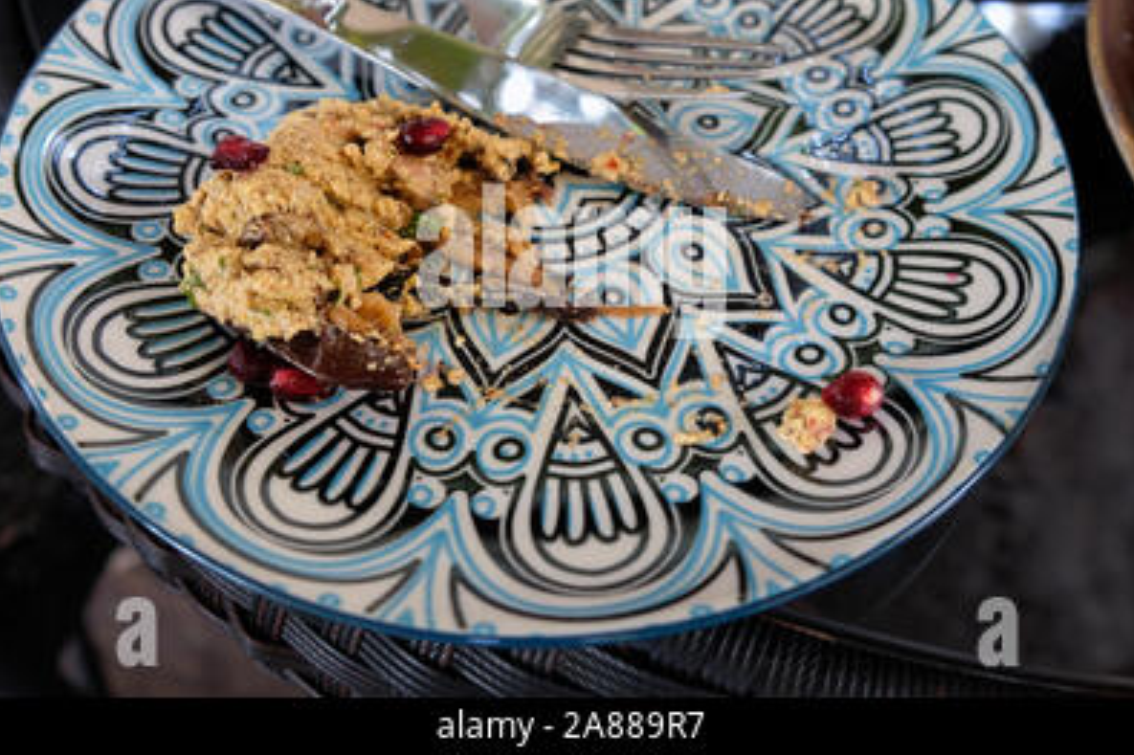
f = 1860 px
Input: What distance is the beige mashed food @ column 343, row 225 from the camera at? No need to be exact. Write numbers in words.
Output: seventeen inches
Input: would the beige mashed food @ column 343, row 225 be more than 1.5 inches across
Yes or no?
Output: yes
